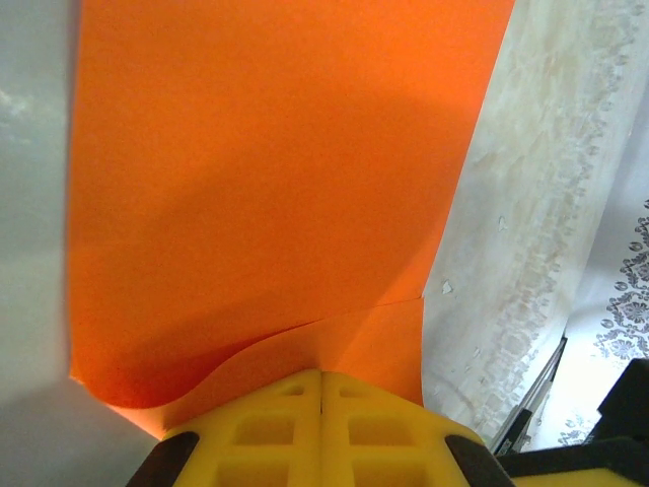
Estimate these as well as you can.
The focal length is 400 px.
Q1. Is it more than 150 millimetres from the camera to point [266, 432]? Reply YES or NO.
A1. NO

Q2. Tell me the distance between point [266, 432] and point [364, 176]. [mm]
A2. 54 millimetres

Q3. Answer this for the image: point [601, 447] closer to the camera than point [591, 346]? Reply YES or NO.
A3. YES

